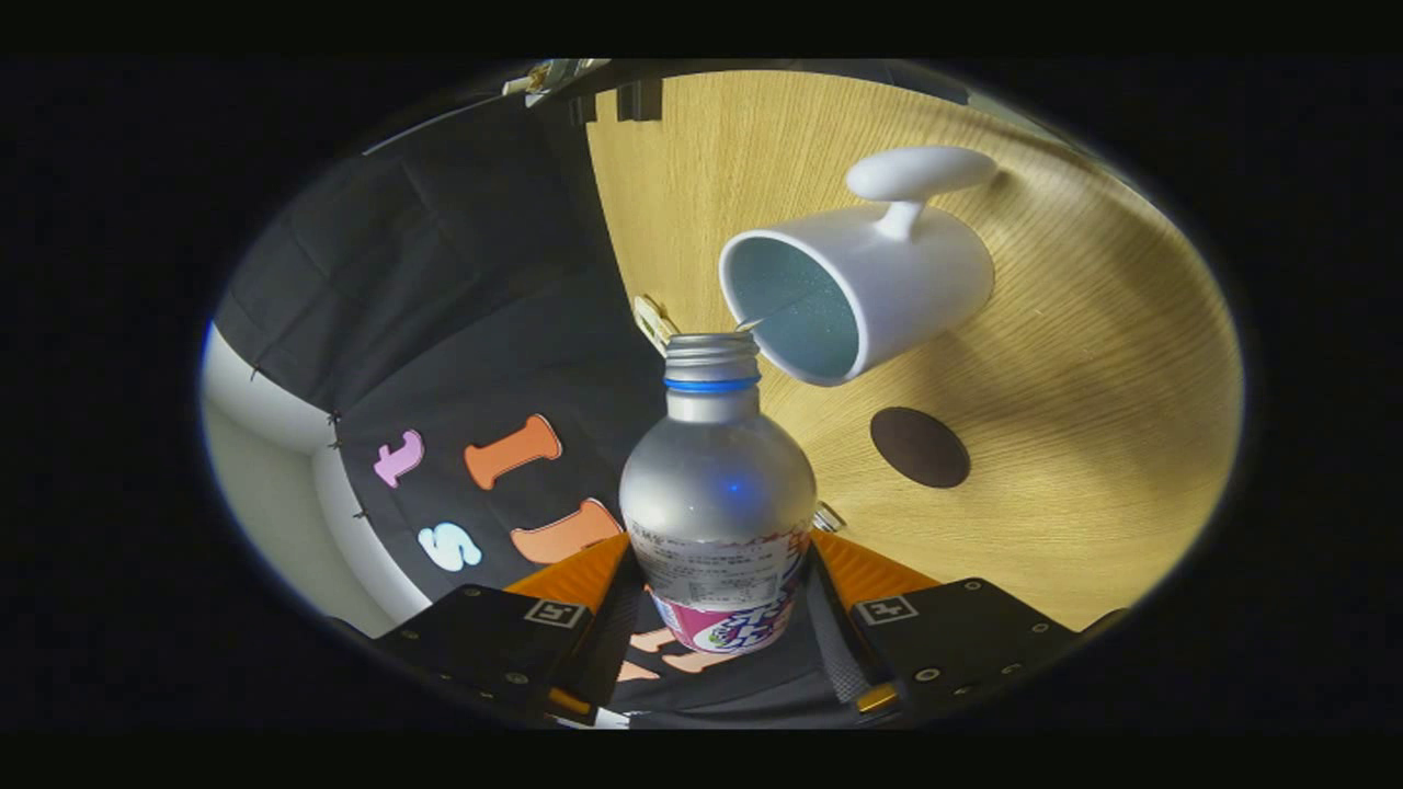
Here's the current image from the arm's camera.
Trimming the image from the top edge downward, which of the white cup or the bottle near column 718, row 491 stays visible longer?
The bottle
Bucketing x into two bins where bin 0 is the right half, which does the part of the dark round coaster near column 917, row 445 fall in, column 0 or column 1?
Column 0
